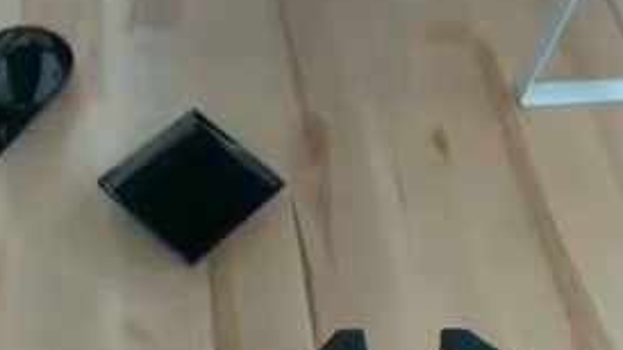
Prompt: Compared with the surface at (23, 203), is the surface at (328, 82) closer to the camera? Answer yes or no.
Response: No

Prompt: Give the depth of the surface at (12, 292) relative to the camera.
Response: Roughly 0.323 m from the viewpoint.

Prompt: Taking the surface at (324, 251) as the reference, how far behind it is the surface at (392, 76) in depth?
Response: Around 0.067 m deeper.

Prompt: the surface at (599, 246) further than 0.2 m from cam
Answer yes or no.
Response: Yes

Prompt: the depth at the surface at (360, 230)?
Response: The camera is 0.358 m from the surface at (360, 230).

